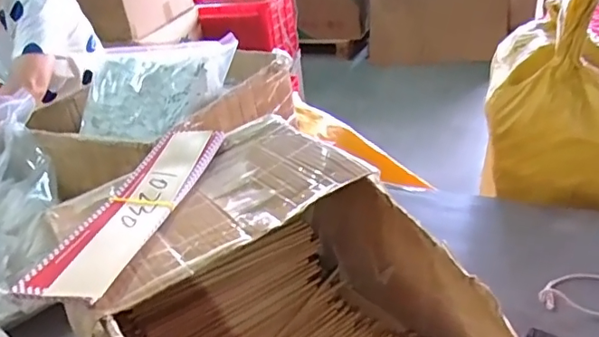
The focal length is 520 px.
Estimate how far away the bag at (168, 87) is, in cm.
86.0
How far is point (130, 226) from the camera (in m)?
0.511
